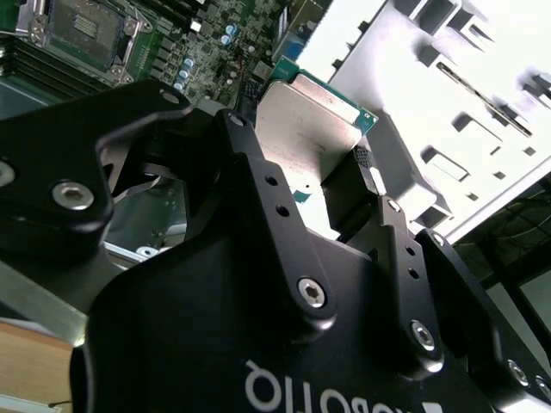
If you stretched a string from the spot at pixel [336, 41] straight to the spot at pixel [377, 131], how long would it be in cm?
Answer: 19.5
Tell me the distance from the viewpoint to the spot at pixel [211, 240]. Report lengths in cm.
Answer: 7.8
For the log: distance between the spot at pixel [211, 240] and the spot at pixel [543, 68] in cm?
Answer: 39.5
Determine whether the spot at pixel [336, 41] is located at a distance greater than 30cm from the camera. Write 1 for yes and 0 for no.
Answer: 0
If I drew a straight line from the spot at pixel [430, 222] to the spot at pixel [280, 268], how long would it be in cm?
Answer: 39.4
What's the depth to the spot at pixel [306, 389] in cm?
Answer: 6.2
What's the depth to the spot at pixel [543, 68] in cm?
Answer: 32.5
